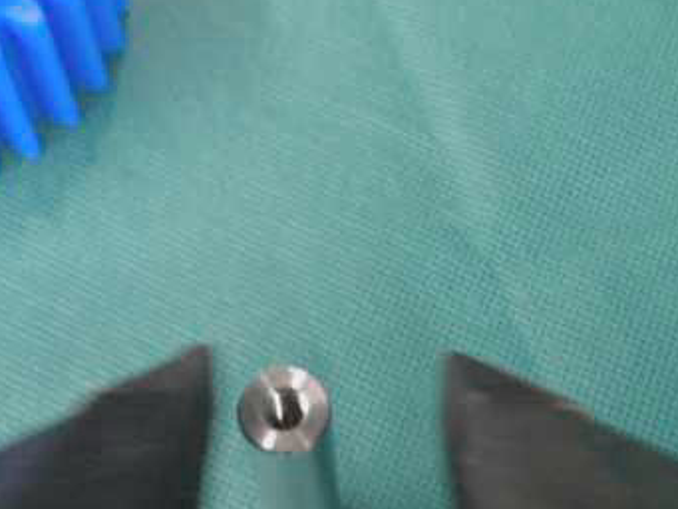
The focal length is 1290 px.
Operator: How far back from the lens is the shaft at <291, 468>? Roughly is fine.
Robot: About 6 in.
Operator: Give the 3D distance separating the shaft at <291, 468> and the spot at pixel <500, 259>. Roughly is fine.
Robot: About 3 in.
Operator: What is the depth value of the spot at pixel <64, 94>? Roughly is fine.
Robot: About 9 in.
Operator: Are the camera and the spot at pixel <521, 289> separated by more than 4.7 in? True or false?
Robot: True.
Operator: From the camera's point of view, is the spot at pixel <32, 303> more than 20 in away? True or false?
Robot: False.
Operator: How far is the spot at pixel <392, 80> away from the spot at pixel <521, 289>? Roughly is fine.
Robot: About 2 in.
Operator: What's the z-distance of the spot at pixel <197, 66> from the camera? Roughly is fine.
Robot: About 10 in.
